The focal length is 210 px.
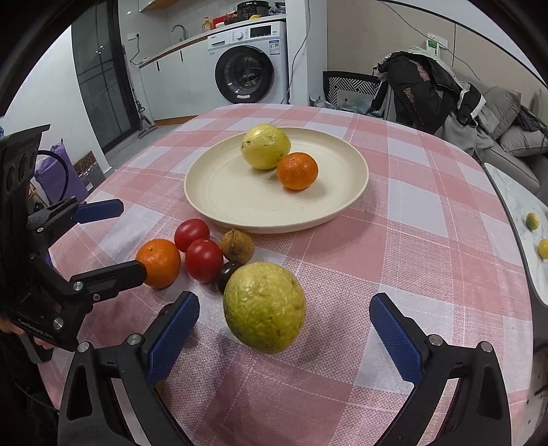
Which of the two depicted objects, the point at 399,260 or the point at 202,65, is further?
the point at 202,65

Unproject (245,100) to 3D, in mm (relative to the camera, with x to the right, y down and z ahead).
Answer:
(-270, -983, 1245)

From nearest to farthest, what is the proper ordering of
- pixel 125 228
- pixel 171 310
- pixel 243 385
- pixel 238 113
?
pixel 171 310
pixel 243 385
pixel 125 228
pixel 238 113

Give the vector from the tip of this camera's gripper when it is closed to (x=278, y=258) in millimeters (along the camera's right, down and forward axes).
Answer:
(-5, -21, 37)

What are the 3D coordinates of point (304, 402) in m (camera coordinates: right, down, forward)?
(0.013, 0.098, 0.097)

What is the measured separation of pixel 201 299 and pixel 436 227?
0.760 ft

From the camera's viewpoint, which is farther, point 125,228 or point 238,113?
point 238,113

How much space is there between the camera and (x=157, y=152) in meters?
0.33

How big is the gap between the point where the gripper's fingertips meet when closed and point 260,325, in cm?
3.8

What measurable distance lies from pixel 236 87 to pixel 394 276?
65.09 inches

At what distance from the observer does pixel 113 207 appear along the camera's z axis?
0.535ft

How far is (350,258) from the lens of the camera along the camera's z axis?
163 millimetres

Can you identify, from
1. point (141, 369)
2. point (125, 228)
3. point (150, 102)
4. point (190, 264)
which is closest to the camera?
point (141, 369)

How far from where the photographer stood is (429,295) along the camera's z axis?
0.439 ft

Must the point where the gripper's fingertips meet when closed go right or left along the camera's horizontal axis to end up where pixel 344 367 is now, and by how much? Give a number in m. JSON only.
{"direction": "right", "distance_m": 0.037}

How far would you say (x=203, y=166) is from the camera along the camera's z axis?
0.23m

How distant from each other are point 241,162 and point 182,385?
0.817ft

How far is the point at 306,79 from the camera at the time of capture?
1.07 metres

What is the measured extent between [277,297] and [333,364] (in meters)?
0.06

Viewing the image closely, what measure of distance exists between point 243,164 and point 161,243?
15.4cm

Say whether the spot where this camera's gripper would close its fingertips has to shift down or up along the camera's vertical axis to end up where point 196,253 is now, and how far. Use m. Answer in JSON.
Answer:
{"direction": "up", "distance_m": 0.026}

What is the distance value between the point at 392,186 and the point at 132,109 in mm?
2745

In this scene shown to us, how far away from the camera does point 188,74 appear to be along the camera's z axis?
1.35 metres

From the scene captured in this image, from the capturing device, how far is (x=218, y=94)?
1431 mm

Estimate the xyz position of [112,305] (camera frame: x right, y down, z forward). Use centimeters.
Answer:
(-15.6, 6.1, 13.7)

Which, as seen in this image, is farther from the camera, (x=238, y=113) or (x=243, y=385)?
(x=238, y=113)

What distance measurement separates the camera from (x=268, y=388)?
10.4 centimetres
